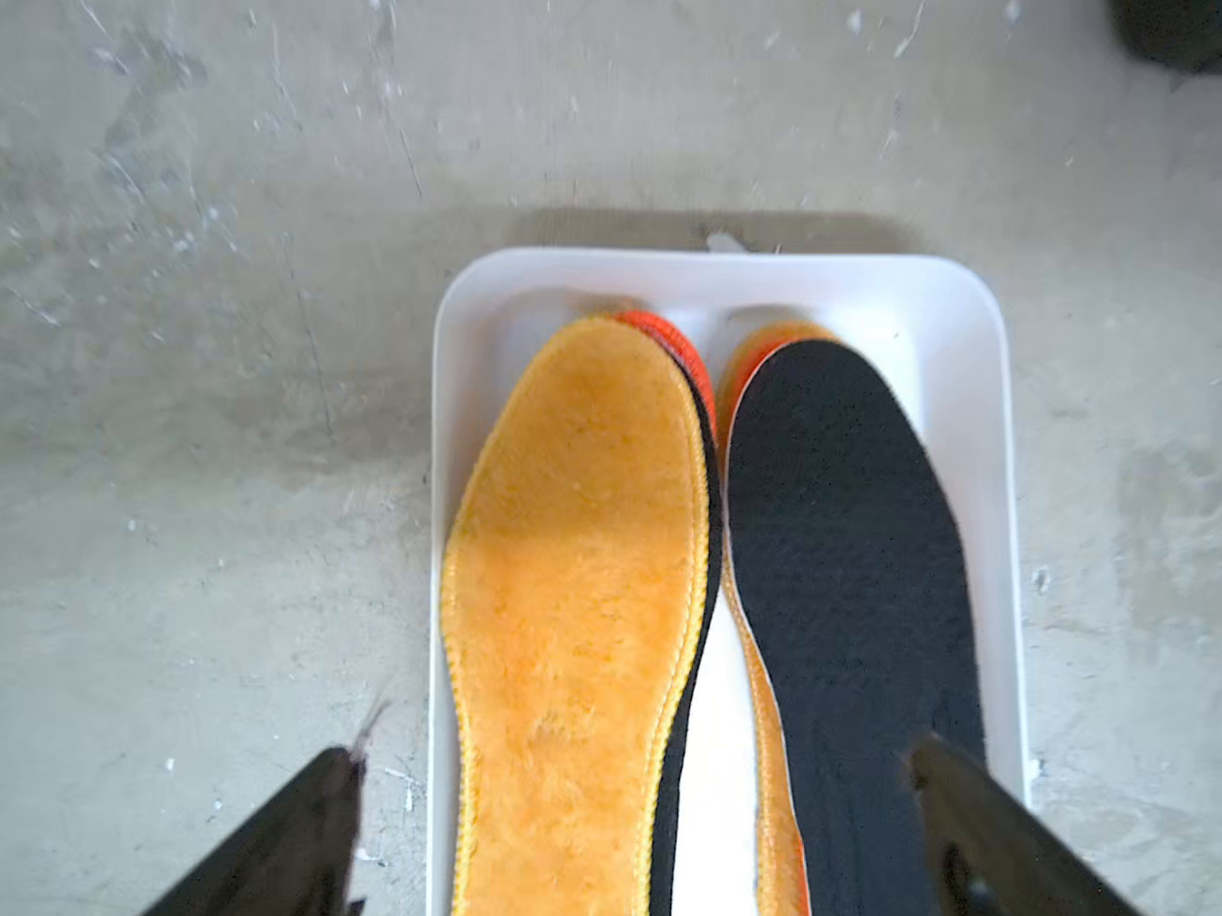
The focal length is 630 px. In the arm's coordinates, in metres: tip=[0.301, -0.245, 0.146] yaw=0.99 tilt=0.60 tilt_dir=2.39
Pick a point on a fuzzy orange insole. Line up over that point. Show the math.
Fuzzy orange insole: at (573, 579)
Spot straight below the gripper: (611, 648)
Gap right in the image ≈ -0.012 m
Gap up in the image ≈ 0.020 m
Image right, in the arm's axes = (cos(yaw), sin(yaw)) = (cos(0.99), sin(0.99)) = (0.549, 0.836)
Image up, in the arm's axes = (-sin(yaw), cos(yaw)) = (-0.836, 0.549)
Move = gap right × image right + gap up × image up = -0.012 × (0.549, 0.836) + 0.020 × (-0.836, 0.549) = (-0.023, 0.001) m
Goal = tip + move = (0.301, -0.245) + (-0.023, 0.001) = (0.278, -0.244) m
Distance to move = √((-0.023)² + 0.001²) = 0.023 m
Lined up already (within 0.02 m)? 0.023 ≥ 0.02, so no
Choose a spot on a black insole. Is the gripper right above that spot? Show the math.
Black insole: at (844, 561)
Spot straight below the gripper: (611, 648)
Gap right in the image ≈ 0.079 m
Gap up in the image ≈ 0.024 m
Image right, in the arm's axes = (cos(yaw), sin(yaw)) = (cos(0.99), sin(0.99)) = (0.549, 0.836)
Image up, in the arm's axes = (-sin(yaw), cos(yaw)) = (-0.836, 0.549)
Move = gap right × image right + gap up × image up = 0.079 × (0.549, 0.836) + 0.024 × (-0.836, 0.549) = (0.023, 0.079) m
Goal = tip + move = (0.301, -0.245) + (0.023, 0.079) = (0.324, -0.166) m
Distance to move = √(0.023² + 0.079²) = 0.082 m
Lined up (within 0.02 m)? 0.082 ≥ 0.02, so no
